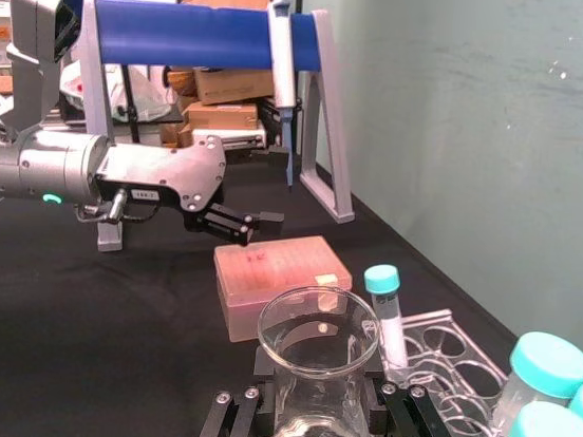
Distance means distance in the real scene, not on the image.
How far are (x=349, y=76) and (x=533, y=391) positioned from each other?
4.400 ft

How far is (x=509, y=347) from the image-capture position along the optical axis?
385mm

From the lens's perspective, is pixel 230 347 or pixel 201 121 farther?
pixel 201 121

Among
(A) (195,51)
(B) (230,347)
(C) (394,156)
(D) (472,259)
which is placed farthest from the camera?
(C) (394,156)

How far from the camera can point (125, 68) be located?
3.551 ft

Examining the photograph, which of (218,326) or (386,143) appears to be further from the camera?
(386,143)

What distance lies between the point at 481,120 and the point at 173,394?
822mm

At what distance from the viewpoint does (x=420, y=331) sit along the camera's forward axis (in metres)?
0.30

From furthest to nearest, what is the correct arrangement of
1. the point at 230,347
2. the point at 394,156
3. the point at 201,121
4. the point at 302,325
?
the point at 201,121, the point at 394,156, the point at 230,347, the point at 302,325

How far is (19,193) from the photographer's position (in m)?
0.32

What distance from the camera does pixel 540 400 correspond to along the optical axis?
0.21 meters

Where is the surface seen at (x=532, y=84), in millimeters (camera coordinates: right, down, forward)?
(444, -246, 750)

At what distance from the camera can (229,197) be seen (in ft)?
2.14

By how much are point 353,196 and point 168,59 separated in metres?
0.35

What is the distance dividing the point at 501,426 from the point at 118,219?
0.28 meters

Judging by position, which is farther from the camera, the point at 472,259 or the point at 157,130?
the point at 157,130

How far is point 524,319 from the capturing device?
2.754 ft

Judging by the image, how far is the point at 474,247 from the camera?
949 mm

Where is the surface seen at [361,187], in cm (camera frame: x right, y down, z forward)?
(24.5, -10.9, 144.6)

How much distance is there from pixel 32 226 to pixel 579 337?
0.89m

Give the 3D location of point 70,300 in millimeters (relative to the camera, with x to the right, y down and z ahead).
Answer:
(-218, 81, 413)

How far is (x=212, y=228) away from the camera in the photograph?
315mm

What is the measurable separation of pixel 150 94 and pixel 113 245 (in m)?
0.90
